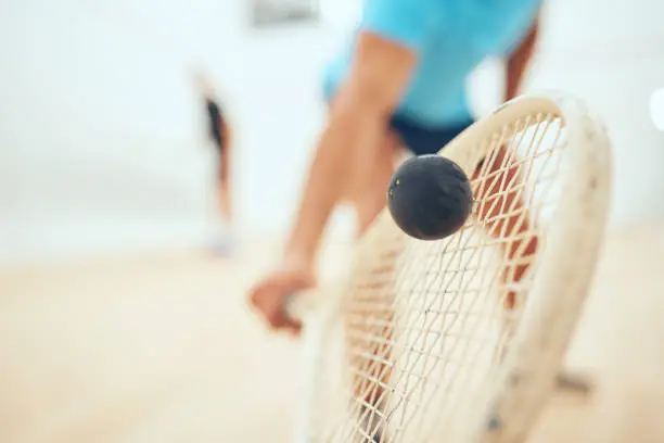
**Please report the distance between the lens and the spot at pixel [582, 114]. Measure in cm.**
35.2 centimetres

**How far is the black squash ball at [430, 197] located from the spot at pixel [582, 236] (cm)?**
7.0 centimetres

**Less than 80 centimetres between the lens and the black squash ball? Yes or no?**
yes

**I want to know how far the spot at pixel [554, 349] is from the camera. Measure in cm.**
32.8 centimetres

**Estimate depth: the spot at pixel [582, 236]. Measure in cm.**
32.9 centimetres

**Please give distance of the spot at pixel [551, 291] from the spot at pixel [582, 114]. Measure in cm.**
8.4 centimetres

